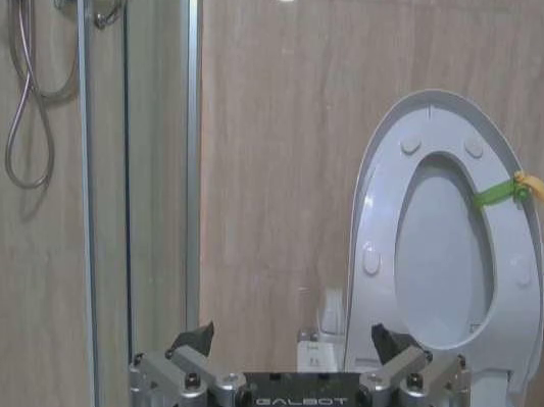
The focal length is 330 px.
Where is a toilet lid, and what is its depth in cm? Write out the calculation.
Position in the image: (446, 272)
Edge pixels: (352, 232), (540, 244)
Size in the image = sqrt((540 - 352)^2 + (244 - 232)^2) = 188 px
Actual size: about 37.3 cm
Depth = focal length * actual size / size in the image = 330 * 37.3 / 188 = 65.5 cm
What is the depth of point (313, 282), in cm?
102.3
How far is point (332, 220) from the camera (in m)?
1.00
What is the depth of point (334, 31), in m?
0.94
